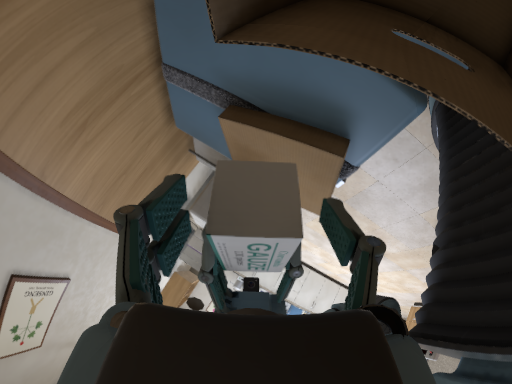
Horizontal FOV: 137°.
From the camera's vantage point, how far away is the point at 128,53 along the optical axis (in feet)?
1.343

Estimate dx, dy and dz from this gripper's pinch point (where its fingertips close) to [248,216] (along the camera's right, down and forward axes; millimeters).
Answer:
(-4, 0, 0)

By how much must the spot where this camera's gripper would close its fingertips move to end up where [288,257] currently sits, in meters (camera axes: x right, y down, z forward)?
(0.026, 0.036, 0.028)

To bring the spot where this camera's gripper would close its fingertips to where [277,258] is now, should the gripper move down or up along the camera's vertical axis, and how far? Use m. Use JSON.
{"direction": "down", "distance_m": 0.037}

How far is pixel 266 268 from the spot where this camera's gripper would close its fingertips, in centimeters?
8.4

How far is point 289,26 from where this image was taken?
11.4 cm

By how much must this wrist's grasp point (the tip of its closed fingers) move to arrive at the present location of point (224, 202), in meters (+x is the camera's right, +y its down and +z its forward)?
(-0.019, -0.008, 0.005)

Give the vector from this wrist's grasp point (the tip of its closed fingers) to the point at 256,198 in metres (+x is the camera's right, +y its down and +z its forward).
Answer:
(0.001, -0.011, 0.007)

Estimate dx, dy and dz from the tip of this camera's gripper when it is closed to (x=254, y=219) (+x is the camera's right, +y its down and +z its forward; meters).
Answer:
(0.000, 0.002, -0.001)

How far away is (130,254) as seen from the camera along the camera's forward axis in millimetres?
61

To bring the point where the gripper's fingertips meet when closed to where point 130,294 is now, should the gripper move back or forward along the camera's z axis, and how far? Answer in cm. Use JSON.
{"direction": "back", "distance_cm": 8.1}

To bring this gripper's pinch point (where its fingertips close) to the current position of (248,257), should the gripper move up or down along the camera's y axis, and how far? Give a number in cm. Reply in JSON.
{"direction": "down", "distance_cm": 3.6}

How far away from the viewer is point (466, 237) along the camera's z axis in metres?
0.232

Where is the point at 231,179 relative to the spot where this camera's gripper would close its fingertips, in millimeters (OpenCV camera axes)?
(-16, -24, 15)

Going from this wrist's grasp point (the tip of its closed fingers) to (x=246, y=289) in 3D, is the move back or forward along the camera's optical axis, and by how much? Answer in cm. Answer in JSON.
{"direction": "forward", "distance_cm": 15.3}

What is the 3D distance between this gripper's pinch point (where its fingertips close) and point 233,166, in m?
0.042

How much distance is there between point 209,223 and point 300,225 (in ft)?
0.184

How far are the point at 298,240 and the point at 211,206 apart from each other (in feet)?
0.193

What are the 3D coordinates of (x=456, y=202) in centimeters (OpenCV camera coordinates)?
(38.8, 2.0, 28.6)

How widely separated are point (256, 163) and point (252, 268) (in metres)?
0.101
